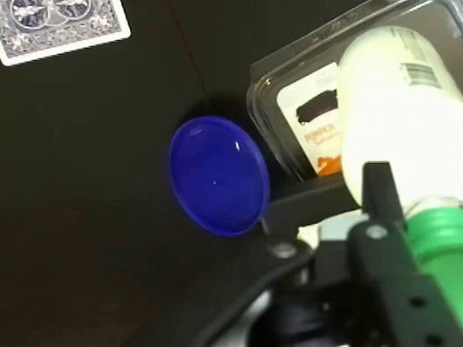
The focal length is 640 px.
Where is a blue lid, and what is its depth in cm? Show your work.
Location: (215, 161)
Endpoints: (199, 118), (237, 234)
Apparent size = sqrt((237 - 199)^2 + (234 - 118)^2) = 122 px
True size ≈ 9.5 cm
Distance from the camera = focal length * true size / apparent size = 640 * 9.5 / 122 = 49.8 cm
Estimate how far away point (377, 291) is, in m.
0.099
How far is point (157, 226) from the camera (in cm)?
49.2
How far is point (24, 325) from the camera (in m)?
0.512
